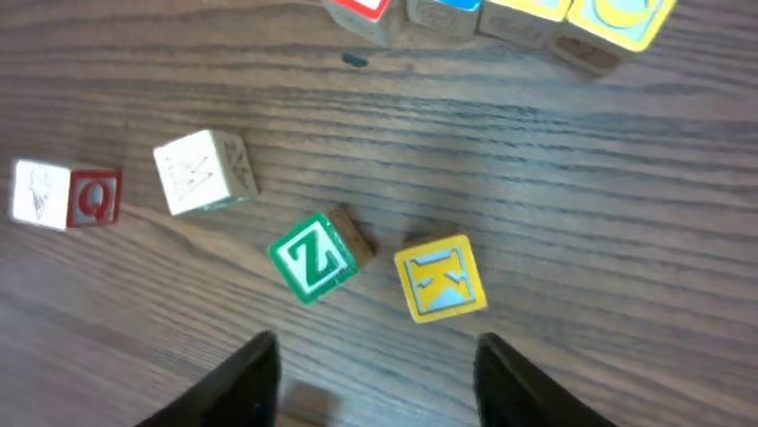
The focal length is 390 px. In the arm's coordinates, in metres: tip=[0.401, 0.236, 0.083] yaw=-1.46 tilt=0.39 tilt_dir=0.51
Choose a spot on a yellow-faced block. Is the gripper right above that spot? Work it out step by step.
Yellow-faced block: at (441, 278)
Where the gripper would land: (398, 290)
Offset right in the picture: about 0.016 m
Offset up in the picture: about 0.006 m
Picture right, in the arm's axes = (cos(yaw), sin(yaw)) = (cos(-1.46), sin(-1.46)) = (0.111, -0.994)
Picture up, in the arm's axes = (-sin(yaw), cos(yaw)) = (0.994, 0.111)
Move = offset right * picture right + offset up * picture up = 0.016 * (0.111, -0.994) + 0.006 * (0.994, 0.111) = (0.008, -0.015) m
New position = tip + move = (0.401, 0.236) + (0.008, -0.015) = (0.409, 0.221) m
Length of the move = sqrt(0.008^2 + (-0.015)^2) = 0.017 m
Lined up (within 0.02 m)? 0.017 < 0.02, so yes
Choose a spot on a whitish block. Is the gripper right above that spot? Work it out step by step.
Whitish block: at (204, 171)
Where the gripper would land: (398, 290)
Offset right in the picture: about -0.084 m
Offset up in the picture: about 0.047 m
Picture right, in the arm's axes = (cos(yaw), sin(yaw)) = (cos(-1.46), sin(-1.46)) = (0.111, -0.994)
Picture up, in the arm's axes = (-sin(yaw), cos(yaw)) = (0.994, 0.111)
Move = offset right * picture right + offset up * picture up = -0.084 * (0.111, -0.994) + 0.047 * (0.994, 0.111) = (0.037, 0.089) m
New position = tip + move = (0.401, 0.236) + (0.037, 0.089) = (0.438, 0.325) m
Length of the move = sqrt(0.037^2 + 0.089^2) = 0.096 m
Lined up (within 0.02 m)? 0.096 >= 0.02, so no
